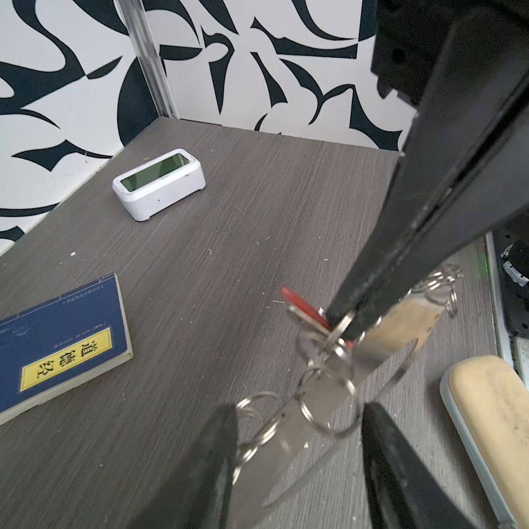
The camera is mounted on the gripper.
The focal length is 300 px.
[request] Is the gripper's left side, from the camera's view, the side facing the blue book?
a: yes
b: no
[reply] a
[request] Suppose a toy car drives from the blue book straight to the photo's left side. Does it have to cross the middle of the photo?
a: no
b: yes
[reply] a
